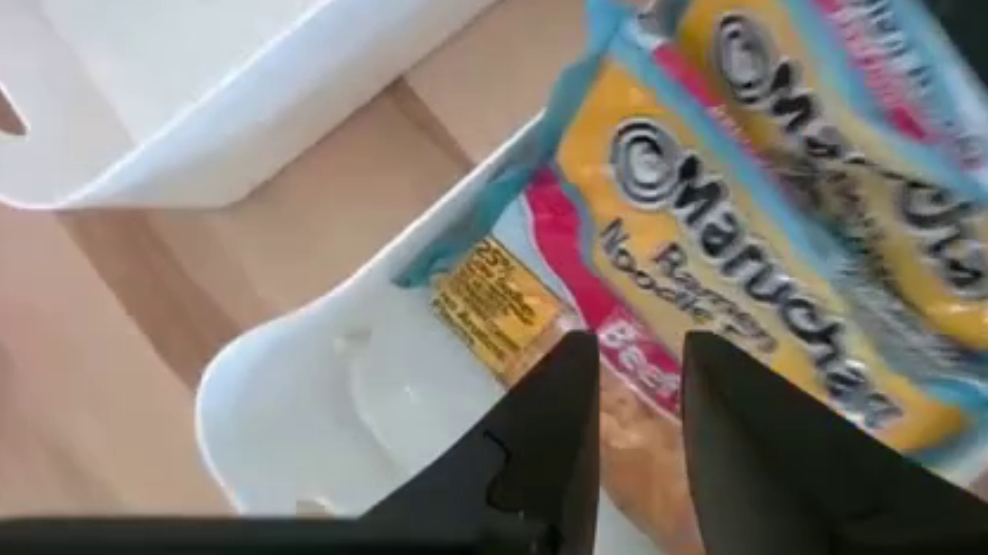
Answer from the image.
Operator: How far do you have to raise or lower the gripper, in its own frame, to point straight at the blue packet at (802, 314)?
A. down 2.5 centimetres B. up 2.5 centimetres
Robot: A
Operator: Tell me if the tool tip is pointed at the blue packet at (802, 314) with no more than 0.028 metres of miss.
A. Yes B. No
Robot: B
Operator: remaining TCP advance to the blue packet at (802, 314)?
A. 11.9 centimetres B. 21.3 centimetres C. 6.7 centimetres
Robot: C
